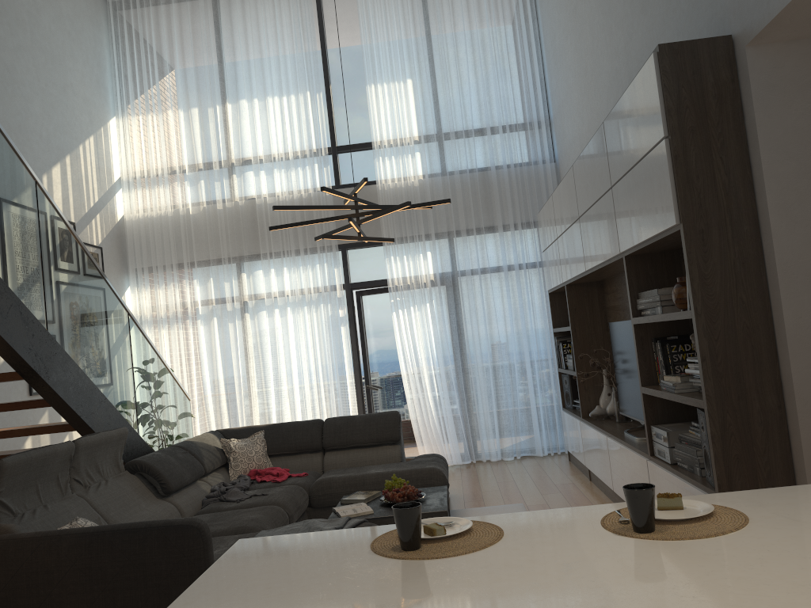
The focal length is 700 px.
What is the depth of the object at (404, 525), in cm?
153.4
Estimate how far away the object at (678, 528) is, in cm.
153.8
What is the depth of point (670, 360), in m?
3.94
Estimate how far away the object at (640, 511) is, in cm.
147.8
